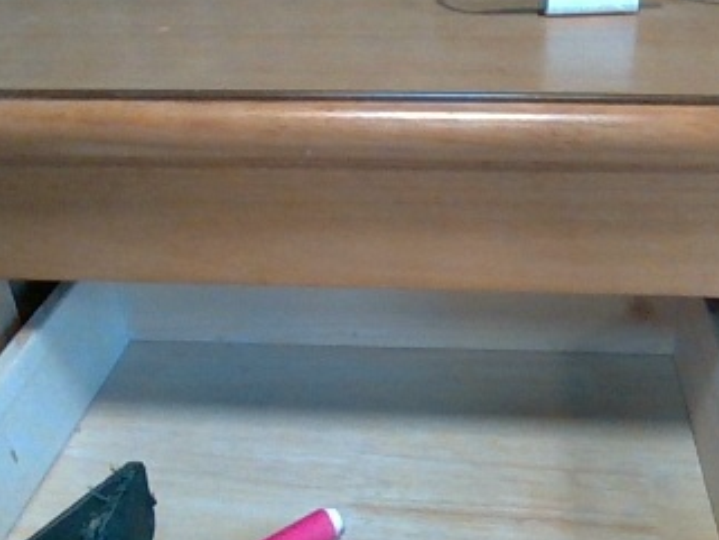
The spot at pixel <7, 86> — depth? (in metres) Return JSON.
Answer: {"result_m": 0.380}
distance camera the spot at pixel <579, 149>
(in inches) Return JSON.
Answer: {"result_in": 13.4}
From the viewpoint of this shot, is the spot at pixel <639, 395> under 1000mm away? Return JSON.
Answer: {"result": true}
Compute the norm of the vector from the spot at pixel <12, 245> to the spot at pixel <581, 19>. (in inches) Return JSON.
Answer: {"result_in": 11.5}
